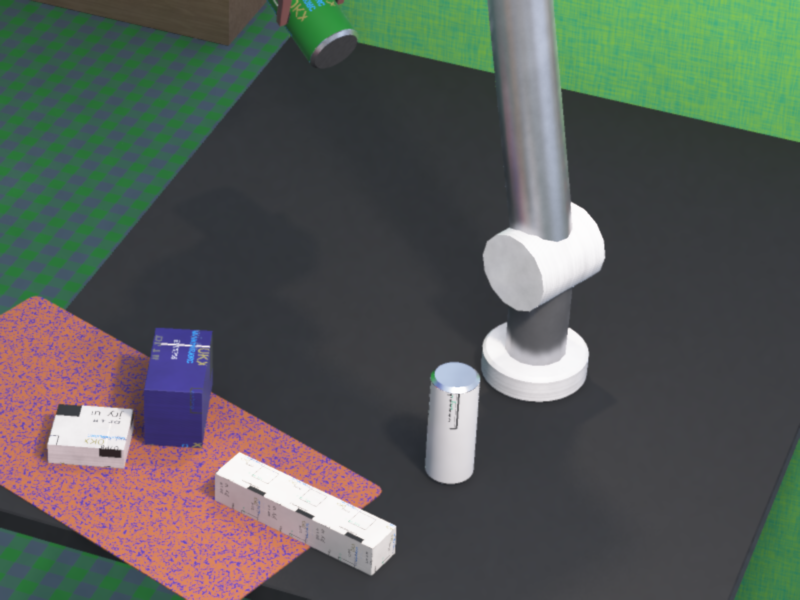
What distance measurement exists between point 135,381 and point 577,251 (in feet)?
1.727

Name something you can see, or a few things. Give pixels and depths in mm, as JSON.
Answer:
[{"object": "box", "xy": [305, 513], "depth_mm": 2834}]

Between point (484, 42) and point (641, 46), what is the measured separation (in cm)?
22.2

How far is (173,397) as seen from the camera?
2.936 metres

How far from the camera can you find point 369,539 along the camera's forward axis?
2805 mm

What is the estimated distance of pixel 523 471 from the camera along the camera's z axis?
297.0cm

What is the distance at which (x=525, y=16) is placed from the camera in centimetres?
285.6

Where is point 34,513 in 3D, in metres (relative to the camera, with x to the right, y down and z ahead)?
(-0.391, 0.229, 2.878)

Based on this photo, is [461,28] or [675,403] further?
[461,28]

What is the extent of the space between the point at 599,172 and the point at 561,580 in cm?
79.5

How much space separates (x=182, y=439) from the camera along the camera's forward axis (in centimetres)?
296.9

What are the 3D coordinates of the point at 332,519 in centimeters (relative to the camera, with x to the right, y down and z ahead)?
(-7.1, 23.1, 282.8)

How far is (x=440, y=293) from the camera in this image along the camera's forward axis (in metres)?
3.238

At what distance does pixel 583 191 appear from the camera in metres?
3.432

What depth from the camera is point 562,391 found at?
10.069 ft

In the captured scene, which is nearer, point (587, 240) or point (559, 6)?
point (587, 240)

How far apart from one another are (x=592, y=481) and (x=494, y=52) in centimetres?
48.4

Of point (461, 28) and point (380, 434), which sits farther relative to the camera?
point (461, 28)
